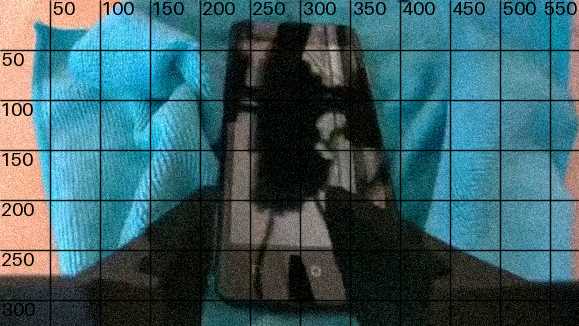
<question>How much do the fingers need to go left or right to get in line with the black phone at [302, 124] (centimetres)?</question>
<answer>1.9 right</answer>
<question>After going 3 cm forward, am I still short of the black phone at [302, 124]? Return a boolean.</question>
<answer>true</answer>
